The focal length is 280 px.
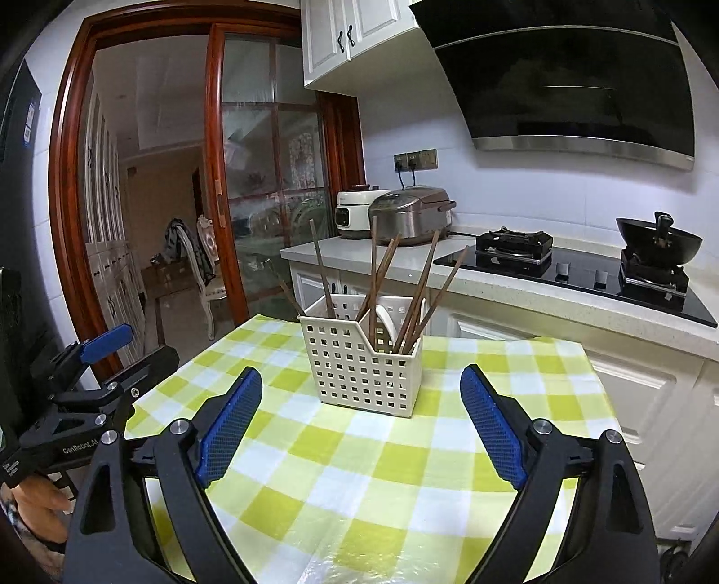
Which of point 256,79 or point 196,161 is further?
point 196,161

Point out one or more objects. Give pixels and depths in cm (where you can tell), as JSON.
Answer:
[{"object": "chopsticks", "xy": [419, 292], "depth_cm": 35.6}, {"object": "cabinets", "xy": [629, 386]}, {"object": "cloth", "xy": [404, 471], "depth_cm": 27.1}, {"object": "white spoon", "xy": [387, 321], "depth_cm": 37.4}]

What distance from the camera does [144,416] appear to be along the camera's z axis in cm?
35.1

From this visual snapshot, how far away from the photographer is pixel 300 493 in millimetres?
248

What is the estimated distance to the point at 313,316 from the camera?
0.377 metres

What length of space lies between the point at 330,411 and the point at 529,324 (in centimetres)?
44.5

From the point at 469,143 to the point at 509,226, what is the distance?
39.7 cm

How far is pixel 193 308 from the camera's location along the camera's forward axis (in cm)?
308.6

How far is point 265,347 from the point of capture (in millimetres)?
576

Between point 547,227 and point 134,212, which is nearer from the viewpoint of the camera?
point 547,227

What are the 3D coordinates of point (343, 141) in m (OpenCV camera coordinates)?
(-0.107, -0.913, 1.450)

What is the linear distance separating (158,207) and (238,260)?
173.23 inches

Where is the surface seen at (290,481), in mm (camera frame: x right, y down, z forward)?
(-83, 216, 264)

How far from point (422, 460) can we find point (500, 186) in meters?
1.073

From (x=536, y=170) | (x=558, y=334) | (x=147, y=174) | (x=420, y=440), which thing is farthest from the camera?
(x=147, y=174)

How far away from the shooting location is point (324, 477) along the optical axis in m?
0.271

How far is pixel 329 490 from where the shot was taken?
0.828ft

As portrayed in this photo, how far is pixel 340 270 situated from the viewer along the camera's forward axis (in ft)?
3.187
